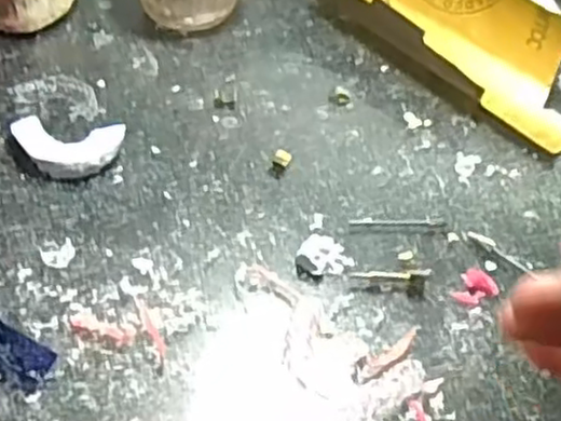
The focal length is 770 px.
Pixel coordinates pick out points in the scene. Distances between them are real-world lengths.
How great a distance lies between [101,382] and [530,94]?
28.0 cm

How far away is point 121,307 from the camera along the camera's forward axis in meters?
0.325

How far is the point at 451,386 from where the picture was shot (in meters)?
0.314

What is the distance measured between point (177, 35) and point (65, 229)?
0.535 feet

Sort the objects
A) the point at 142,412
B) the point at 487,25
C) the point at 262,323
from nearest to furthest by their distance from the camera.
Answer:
1. the point at 142,412
2. the point at 262,323
3. the point at 487,25

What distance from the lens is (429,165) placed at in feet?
1.317

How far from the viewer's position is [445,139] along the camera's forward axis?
0.415 metres

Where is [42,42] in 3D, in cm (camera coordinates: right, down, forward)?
(-14.0, -9.8, 44.6)

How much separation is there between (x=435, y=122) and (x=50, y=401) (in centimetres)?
25.0

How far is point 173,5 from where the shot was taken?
448 mm

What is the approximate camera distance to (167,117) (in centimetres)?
41.1

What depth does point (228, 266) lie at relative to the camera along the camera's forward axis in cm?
34.5

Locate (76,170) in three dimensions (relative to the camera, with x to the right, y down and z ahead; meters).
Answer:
(-0.099, -0.020, 0.369)

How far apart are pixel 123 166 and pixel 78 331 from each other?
0.322 ft

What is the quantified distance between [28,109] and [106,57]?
0.062 meters

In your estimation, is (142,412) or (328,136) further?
(328,136)

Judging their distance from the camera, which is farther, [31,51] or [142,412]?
[31,51]

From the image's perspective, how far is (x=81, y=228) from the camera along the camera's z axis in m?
0.353

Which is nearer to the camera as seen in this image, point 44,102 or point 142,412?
point 142,412

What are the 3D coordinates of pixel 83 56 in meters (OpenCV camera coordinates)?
(-0.114, -0.089, 0.442)

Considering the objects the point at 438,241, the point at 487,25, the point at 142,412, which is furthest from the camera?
the point at 487,25

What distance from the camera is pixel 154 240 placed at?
1.157 ft

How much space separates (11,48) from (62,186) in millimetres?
120
